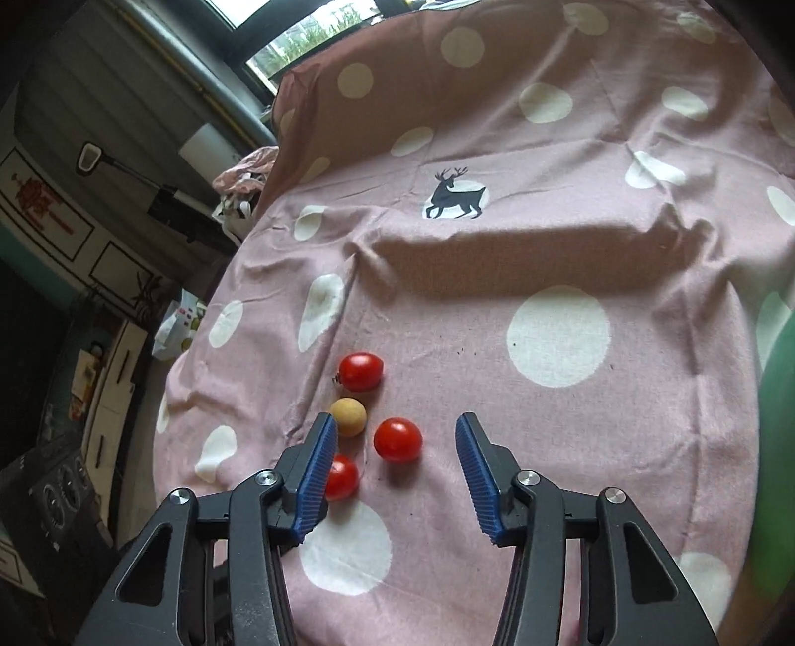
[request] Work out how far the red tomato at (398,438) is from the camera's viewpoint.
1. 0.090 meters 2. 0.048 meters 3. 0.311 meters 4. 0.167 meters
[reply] 4
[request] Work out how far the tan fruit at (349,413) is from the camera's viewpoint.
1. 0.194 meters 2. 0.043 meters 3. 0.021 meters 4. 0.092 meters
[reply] 1
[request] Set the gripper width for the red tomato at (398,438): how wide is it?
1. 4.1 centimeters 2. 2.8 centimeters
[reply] 2
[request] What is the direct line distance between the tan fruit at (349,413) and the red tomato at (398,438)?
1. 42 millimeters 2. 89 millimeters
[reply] 1
